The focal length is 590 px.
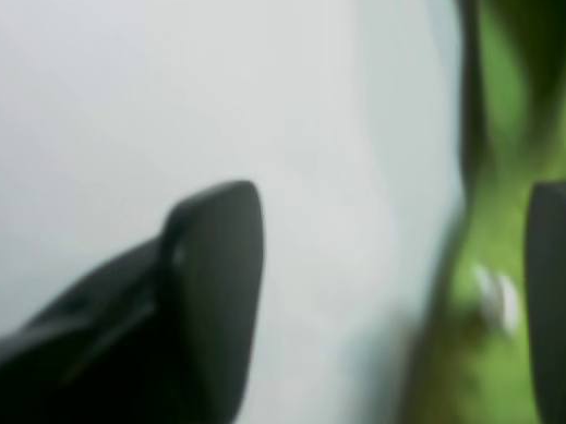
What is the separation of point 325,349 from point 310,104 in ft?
0.206

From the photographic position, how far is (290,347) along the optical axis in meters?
0.149

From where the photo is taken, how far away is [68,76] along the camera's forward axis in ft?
0.448

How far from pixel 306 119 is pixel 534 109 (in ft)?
0.231

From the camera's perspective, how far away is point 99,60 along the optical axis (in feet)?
0.455

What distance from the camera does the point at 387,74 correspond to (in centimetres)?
16.1

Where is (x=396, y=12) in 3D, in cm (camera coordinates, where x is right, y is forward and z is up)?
(3.1, 16.2, 5.4)

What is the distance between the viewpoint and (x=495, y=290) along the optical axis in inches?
6.45

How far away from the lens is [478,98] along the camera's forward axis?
6.71 inches

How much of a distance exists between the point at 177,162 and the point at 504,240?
0.092m

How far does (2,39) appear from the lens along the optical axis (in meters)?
0.133

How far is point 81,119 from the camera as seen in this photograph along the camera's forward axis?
137 millimetres

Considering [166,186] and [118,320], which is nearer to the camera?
[118,320]

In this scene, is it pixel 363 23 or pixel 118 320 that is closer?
pixel 118 320

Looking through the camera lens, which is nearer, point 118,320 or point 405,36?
point 118,320

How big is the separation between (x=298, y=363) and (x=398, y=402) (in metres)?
0.033

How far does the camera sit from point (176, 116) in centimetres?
14.3

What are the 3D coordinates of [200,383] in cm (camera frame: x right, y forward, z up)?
(-1.2, 9.0, -2.5)

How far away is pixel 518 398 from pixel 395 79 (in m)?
0.100

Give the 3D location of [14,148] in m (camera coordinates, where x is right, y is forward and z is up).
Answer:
(-0.052, 0.133, 0.012)
